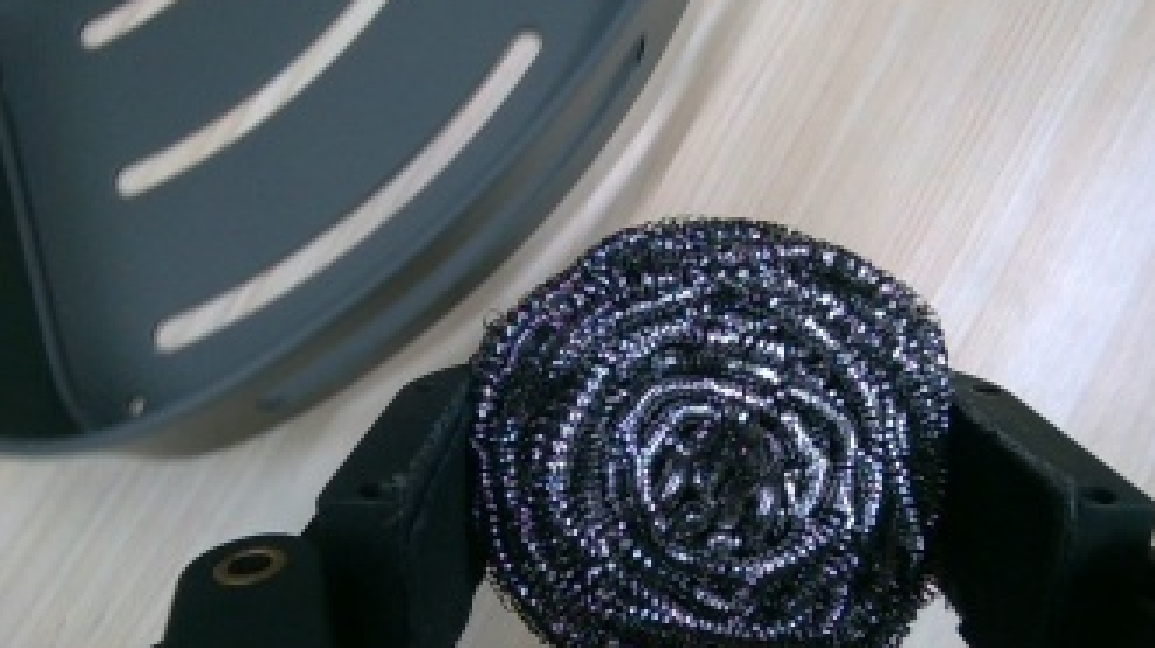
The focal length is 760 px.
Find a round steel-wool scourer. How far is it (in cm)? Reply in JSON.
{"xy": [715, 376], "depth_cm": 8.3}
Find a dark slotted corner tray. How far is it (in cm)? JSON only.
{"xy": [50, 264], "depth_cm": 18.3}
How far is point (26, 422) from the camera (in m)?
0.16
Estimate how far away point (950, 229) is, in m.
0.18
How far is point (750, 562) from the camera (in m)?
0.08
